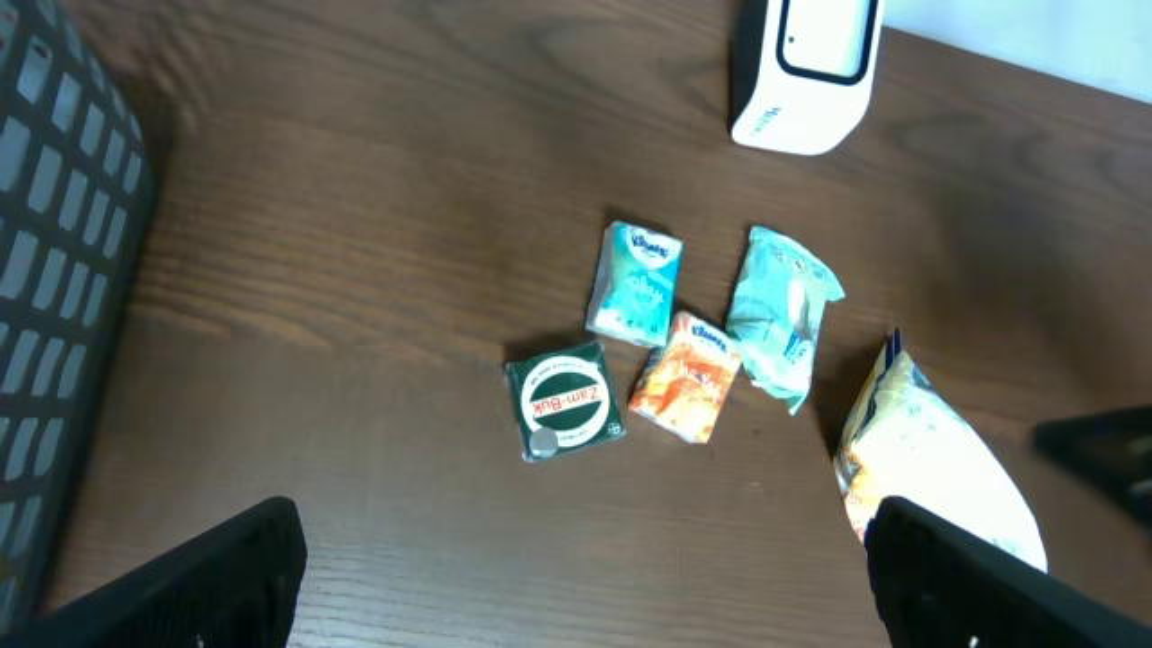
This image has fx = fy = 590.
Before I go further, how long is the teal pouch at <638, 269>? I'd say 0.076 metres.
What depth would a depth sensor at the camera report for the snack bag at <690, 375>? 0.378 metres or so.
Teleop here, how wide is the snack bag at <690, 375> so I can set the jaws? Around 0.054 metres, I'd say.
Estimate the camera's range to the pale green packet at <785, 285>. It's 0.405 metres away.
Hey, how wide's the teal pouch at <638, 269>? Maybe 0.052 metres.
